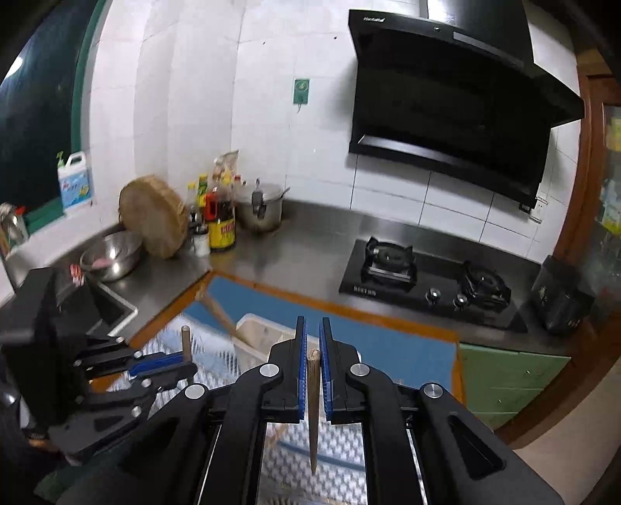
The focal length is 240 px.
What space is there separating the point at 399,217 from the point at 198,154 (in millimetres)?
943

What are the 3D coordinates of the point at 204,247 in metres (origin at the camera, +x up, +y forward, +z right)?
(0.065, 0.827, -0.388)

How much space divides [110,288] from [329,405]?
0.877 meters

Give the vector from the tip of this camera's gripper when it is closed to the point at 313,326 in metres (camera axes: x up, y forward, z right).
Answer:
(-0.107, 0.418, 0.010)

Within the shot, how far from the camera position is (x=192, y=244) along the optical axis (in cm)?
86.5

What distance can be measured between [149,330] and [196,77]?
3.164 feet

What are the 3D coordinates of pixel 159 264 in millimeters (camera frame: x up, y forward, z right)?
(1, 762, -552)

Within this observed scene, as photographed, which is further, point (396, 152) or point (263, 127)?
point (263, 127)

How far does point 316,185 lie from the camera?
1.068 metres

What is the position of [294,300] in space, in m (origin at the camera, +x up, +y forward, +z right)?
(-0.102, 0.668, -0.040)

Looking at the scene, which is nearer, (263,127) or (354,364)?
(354,364)

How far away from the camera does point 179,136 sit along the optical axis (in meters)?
0.751

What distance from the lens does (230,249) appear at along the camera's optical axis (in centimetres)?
89.1

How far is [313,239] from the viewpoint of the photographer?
103.3 centimetres

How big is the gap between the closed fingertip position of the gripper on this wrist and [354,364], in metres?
0.048

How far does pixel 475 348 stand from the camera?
593 mm

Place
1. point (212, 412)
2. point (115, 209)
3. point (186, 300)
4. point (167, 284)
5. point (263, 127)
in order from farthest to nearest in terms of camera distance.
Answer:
1. point (263, 127)
2. point (115, 209)
3. point (167, 284)
4. point (186, 300)
5. point (212, 412)

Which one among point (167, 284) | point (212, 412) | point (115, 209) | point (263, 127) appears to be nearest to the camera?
point (212, 412)

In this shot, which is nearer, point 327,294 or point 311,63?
point 327,294

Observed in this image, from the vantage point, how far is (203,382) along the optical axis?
1.293ft

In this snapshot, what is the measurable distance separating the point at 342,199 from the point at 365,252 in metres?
0.299

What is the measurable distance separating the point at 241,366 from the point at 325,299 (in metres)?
0.367

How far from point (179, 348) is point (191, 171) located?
0.764 m

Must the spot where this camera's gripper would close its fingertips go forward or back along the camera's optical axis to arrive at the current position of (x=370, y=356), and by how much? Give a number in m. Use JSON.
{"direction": "forward", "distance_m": 0.355}

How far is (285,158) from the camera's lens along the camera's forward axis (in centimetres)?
104.7

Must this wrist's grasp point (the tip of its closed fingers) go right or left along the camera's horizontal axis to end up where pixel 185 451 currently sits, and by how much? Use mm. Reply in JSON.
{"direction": "left", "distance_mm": 35}

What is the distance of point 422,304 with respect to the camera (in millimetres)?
704
